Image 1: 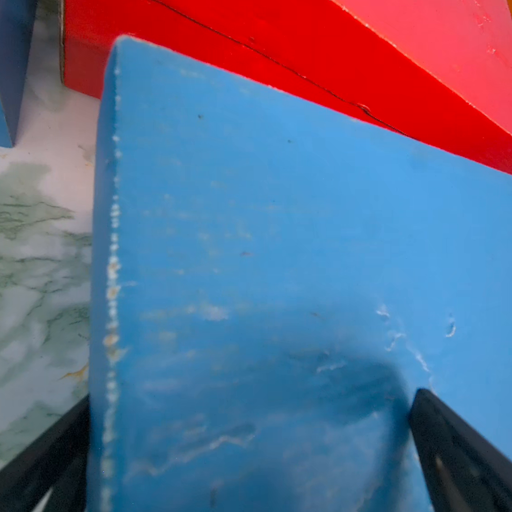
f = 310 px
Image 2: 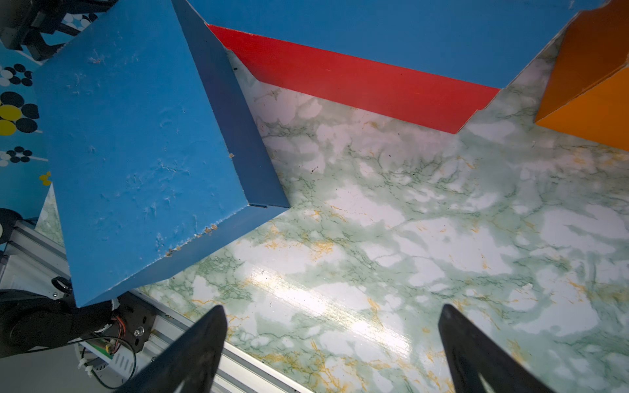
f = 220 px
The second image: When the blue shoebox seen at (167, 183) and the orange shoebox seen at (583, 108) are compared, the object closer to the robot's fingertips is the blue shoebox.
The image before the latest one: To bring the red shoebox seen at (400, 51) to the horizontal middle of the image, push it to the left.
